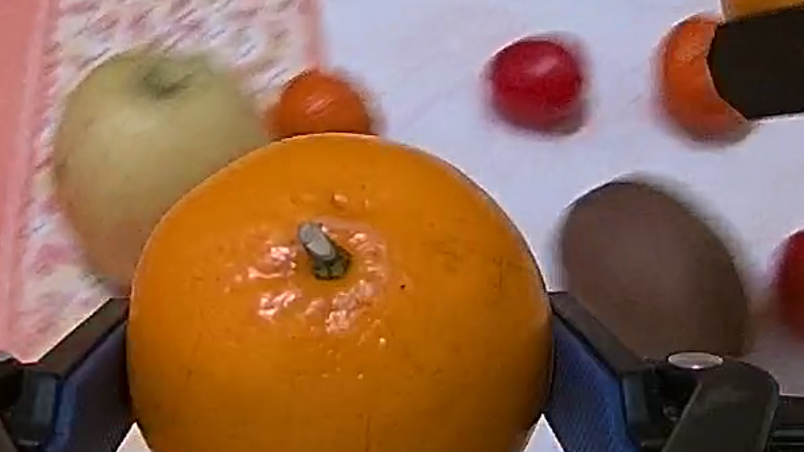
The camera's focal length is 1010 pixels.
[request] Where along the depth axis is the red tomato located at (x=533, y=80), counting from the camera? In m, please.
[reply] approximately 0.33 metres
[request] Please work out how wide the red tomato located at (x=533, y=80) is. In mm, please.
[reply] approximately 33 millimetres
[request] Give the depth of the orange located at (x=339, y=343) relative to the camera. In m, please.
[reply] approximately 0.12 metres
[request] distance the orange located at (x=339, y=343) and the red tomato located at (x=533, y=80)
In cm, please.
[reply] approximately 23 centimetres
